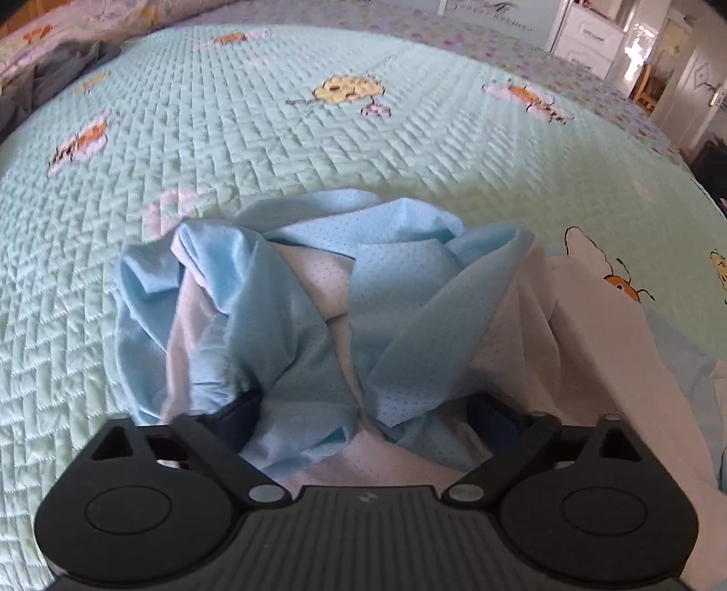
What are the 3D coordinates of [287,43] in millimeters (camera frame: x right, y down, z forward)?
(-135, -456, 429)

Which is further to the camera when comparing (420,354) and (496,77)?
(496,77)

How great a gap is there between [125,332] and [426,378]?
0.150 meters

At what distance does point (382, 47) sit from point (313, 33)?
6.04 inches

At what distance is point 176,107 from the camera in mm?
287

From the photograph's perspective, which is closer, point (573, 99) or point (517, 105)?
point (517, 105)

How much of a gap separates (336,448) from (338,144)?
0.233 metres

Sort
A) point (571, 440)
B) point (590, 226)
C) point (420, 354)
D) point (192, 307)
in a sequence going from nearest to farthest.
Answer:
point (571, 440), point (420, 354), point (192, 307), point (590, 226)

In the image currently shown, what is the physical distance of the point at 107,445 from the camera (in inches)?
2.63

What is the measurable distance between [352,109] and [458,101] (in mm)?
147

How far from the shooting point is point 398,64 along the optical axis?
0.401 meters

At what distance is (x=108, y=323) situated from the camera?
15.4 centimetres

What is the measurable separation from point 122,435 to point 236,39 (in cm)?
69.5

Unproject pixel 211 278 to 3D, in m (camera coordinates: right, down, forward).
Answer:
(-0.069, -0.015, 0.140)

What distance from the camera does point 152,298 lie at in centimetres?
14.6

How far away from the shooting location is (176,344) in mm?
134

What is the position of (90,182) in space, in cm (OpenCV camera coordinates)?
(-25.2, -11.9, 21.4)

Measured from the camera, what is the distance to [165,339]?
142 millimetres

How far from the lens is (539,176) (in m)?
0.280

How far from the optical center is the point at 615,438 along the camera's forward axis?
0.071 metres

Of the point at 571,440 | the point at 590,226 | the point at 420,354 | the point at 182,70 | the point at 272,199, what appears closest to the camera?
the point at 571,440

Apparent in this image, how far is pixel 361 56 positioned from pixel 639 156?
19.74 inches

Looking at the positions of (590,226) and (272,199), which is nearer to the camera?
(272,199)
